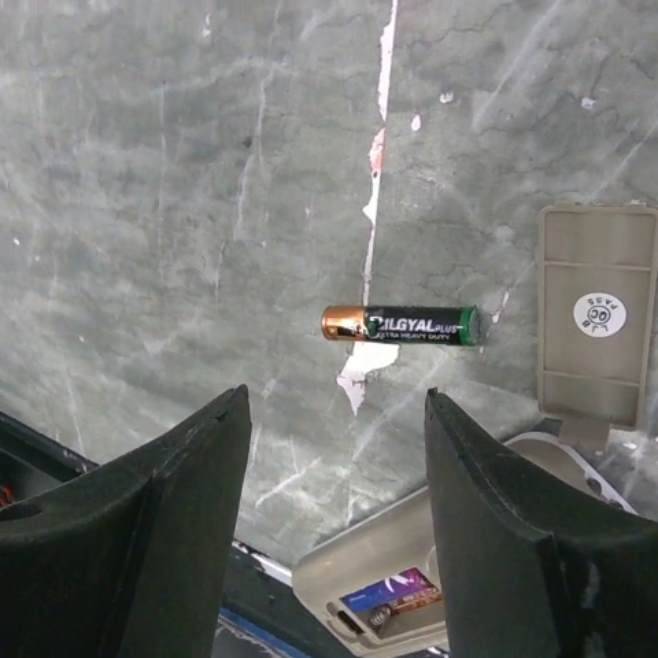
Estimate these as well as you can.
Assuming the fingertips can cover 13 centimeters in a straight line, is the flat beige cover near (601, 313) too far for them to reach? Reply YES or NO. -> NO
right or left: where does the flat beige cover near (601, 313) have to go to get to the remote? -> Left
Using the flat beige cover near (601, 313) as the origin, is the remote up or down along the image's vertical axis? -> Down
